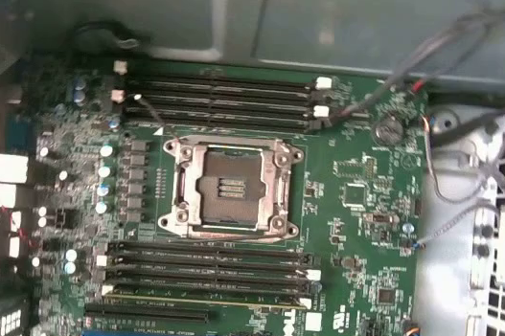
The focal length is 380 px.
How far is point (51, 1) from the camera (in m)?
0.217
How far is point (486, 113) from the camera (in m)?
0.303
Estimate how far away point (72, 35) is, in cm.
25.0
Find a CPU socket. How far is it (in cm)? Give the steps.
Pixel: (232, 181)
Endpoints: (174, 185), (288, 192)
Apparent span = √((288 − 174)² + (192 − 185)²) = 114 px
Real span ≈ 8.4 cm
Depth = focal length × real span ÷ apparent span = 380 × 8.4 ÷ 114 = 28.0 cm
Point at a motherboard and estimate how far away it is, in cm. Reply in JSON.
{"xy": [204, 212], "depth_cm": 27.9}
